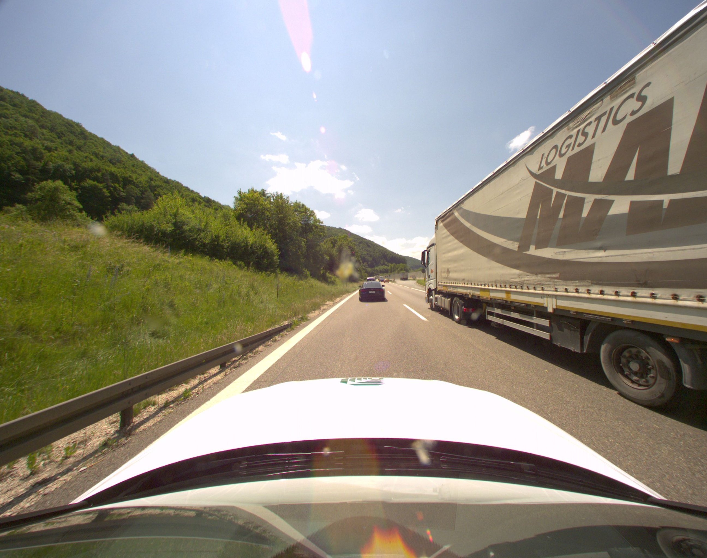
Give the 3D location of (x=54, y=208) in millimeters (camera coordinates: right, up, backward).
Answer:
(-53106, 11963, -46231)

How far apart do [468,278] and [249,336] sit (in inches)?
239

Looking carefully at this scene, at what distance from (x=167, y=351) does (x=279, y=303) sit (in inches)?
439

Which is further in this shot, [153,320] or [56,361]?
[153,320]

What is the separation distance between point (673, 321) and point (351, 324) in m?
7.49

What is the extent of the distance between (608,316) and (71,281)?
1160 cm

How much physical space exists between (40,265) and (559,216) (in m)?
11.7

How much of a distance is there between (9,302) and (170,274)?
665 centimetres

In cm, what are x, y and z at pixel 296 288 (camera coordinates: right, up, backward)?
(-598, -109, -2565)

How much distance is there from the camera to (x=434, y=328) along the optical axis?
8036 mm

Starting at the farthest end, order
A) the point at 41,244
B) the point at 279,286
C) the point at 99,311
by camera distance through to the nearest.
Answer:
the point at 279,286 > the point at 41,244 > the point at 99,311

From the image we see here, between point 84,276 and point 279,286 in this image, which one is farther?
point 279,286

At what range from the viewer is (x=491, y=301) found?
6.56 m

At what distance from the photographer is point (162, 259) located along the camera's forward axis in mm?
12509

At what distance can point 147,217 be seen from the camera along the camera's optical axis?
20191mm

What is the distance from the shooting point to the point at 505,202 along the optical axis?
576 cm

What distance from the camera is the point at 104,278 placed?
815 centimetres

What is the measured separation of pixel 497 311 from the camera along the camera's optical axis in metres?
6.35

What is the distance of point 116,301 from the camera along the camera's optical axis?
716cm

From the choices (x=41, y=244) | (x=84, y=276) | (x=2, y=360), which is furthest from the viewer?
(x=41, y=244)

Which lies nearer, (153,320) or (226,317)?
(153,320)

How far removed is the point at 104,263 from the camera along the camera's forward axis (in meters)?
8.69

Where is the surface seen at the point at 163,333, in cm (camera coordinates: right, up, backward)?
(-525, -149, -712)
